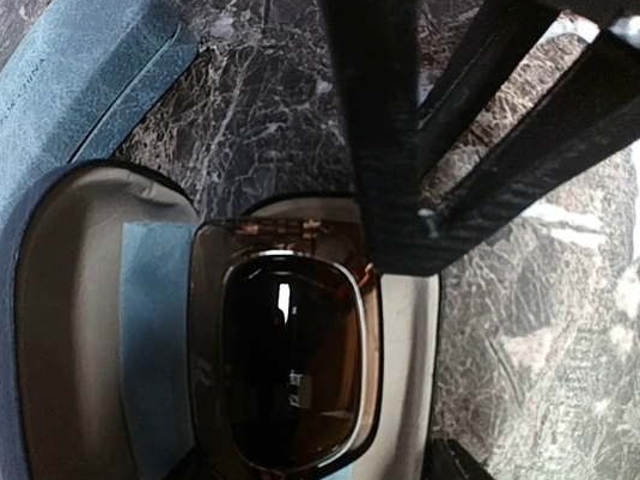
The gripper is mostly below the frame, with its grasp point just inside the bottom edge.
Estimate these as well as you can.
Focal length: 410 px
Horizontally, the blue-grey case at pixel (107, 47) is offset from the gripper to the left.
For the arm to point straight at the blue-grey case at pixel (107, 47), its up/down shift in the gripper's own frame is 101 mm up.
